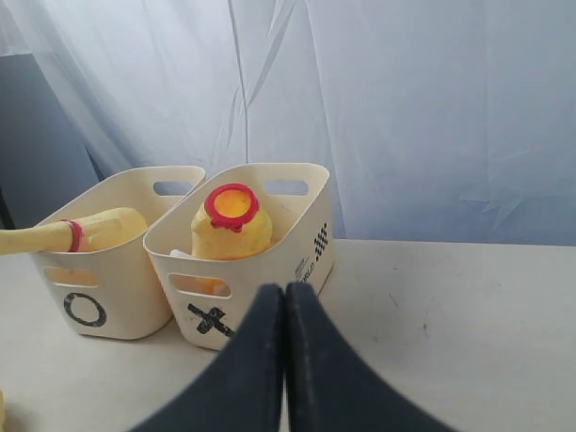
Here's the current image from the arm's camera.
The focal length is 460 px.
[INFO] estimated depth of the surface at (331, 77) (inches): 29
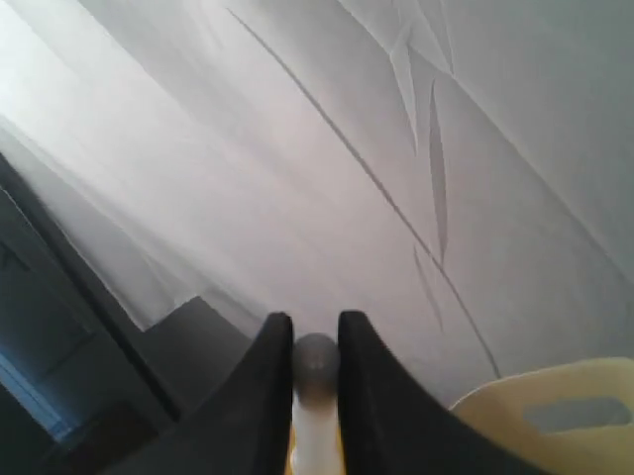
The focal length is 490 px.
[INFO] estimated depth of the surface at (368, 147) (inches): 20
